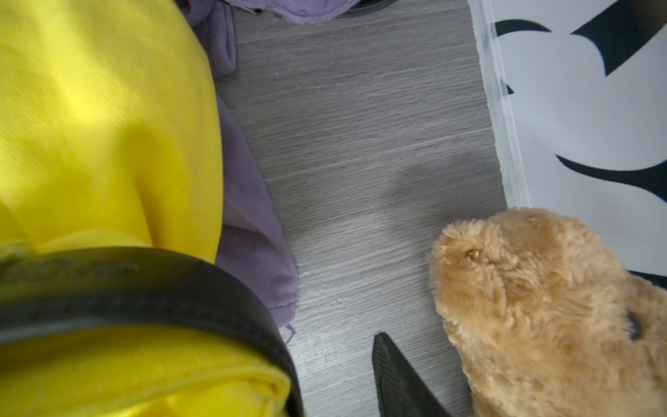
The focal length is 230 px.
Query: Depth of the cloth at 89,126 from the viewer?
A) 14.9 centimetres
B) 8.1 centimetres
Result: B
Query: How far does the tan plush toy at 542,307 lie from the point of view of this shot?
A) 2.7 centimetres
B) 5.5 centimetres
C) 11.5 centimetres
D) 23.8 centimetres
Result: C
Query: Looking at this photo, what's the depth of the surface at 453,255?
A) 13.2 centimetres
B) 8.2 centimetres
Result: A
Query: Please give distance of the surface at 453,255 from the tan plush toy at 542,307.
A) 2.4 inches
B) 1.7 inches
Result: B
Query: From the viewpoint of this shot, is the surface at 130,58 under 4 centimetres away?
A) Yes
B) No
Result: B
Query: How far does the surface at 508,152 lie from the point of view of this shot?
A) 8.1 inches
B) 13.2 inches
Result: A
